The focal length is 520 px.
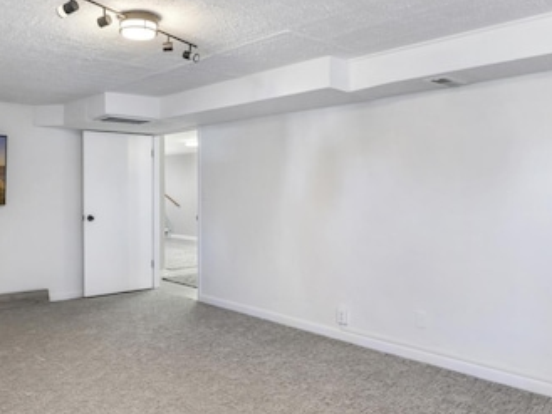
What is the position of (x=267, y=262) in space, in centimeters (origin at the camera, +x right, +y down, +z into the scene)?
(-11, 57, 535)

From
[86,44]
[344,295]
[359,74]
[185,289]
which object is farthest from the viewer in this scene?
[185,289]

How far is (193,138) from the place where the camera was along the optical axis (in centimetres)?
934

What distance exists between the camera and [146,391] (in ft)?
10.9

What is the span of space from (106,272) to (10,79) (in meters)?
2.82

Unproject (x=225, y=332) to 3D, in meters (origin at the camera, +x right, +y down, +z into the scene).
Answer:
(-0.49, 1.17, 4.78)

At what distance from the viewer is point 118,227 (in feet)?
20.9

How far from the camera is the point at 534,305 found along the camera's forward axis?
12.1 feet

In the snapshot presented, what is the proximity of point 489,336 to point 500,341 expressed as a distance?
81 mm

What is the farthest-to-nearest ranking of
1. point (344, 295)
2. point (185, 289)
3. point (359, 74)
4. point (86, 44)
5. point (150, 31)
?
1. point (185, 289)
2. point (344, 295)
3. point (359, 74)
4. point (86, 44)
5. point (150, 31)

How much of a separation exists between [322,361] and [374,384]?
1.78 ft

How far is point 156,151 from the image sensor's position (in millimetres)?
6773

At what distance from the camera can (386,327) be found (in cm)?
443

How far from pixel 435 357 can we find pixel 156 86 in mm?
3299

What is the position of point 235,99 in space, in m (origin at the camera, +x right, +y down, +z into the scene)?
(-0.37, -0.94, 4.49)

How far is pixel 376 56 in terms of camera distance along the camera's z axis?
386 cm

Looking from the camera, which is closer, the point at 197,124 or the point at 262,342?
the point at 262,342

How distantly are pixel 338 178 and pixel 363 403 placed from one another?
2.04 m

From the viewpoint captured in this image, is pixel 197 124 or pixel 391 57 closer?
pixel 391 57

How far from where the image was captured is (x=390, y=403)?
11.0ft

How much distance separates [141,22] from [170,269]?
6.02 metres

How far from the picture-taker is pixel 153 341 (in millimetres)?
4433

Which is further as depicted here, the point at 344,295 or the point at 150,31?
the point at 344,295
